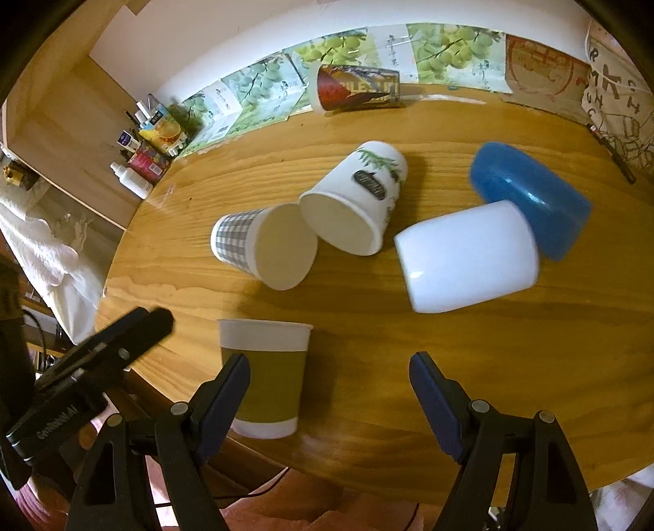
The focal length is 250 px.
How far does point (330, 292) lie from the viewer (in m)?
0.212

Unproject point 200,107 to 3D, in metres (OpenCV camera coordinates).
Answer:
(-0.303, -0.419, 0.411)

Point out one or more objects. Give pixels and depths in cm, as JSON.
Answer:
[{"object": "wooden table", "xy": [450, 347], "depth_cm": 16.5}, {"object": "blue cup", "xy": [527, 196], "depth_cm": 12.8}, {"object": "white cup", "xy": [470, 257], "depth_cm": 13.2}, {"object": "red printed cup", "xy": [356, 88], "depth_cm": 23.7}, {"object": "brown-banded paper cup", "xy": [266, 376], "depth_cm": 14.3}, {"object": "leaf-print cup", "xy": [356, 200], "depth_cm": 15.7}]

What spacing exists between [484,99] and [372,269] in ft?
1.029

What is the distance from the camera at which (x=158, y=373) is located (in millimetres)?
256

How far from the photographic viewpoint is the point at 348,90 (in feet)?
0.789

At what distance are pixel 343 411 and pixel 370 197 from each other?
0.157m

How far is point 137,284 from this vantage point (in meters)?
0.338

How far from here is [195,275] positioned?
0.281 meters

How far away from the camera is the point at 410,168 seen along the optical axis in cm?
22.8

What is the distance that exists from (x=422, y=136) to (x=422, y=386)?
0.266m

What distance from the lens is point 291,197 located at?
10.49 inches

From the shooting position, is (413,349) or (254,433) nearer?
(254,433)

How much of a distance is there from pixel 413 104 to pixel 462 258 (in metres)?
0.268

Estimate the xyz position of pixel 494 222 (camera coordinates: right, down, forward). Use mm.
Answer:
(101, -41, 128)

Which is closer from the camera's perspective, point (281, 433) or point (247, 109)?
point (281, 433)

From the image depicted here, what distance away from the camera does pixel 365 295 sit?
0.201 m

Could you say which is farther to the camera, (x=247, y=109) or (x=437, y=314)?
(x=247, y=109)
